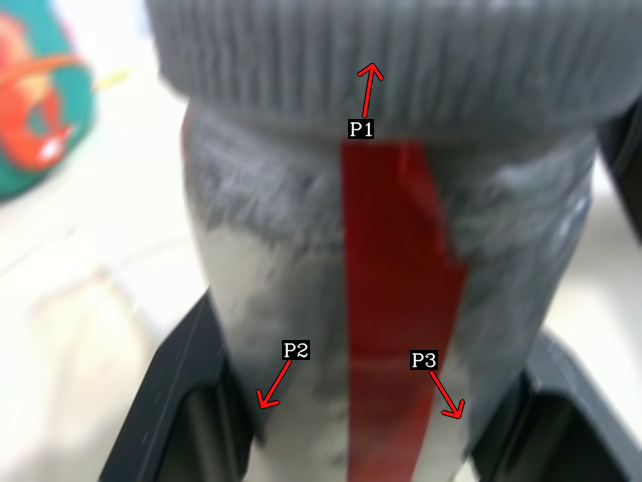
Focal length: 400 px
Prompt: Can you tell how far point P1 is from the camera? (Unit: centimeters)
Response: around 4.2 cm

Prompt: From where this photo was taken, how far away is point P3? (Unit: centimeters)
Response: around 5.8 cm

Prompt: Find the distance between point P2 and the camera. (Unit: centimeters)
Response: around 6.2 cm

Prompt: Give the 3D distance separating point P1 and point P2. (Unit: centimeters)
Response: around 5.1 cm

